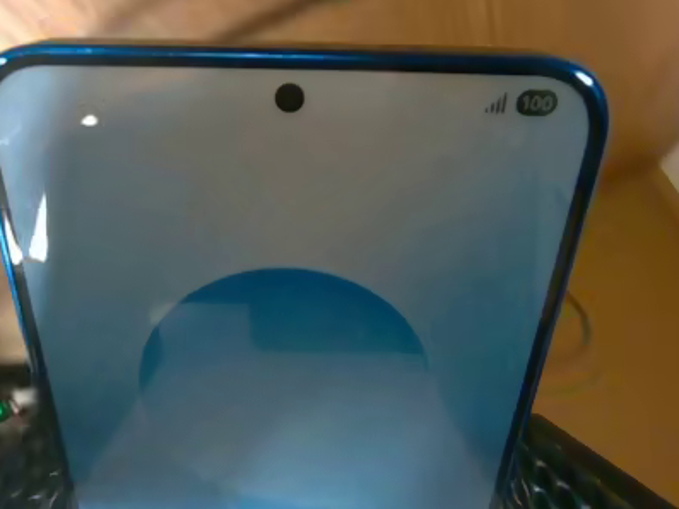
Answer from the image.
Question: Give the depth of point <495, 222> relative to the camera. (in centimeters) A rough figure will do.
Answer: Maybe 7 cm.

Question: How far away does point <498, 178> sit from the point where this was shot in centimeters? A rough figure will do.
Answer: Close to 7 cm.

Question: how far between point <495, 222> and point <356, 142>
(in centimeters) A rough figure will do.
Answer: They're about 2 cm apart.

Question: With point <295, 221> as zero, what's the depth of point <637, 219> in centimeters? A rough figure will do.
Answer: By about 79 cm.

Question: depth from camera for point <356, 142>
(in centimeters) A rough figure will do.
Answer: Point <356, 142> sits about 7 cm away.

Question: In this picture, how far from the camera is point <484, 134> in centimeters? A rough figure will do.
Answer: Point <484, 134> sits about 7 cm away.

